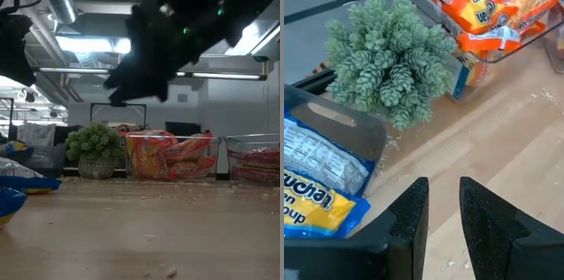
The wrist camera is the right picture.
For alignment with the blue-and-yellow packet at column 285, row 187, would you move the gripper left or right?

left

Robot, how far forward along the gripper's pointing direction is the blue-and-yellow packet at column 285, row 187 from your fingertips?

roughly 9.6 cm

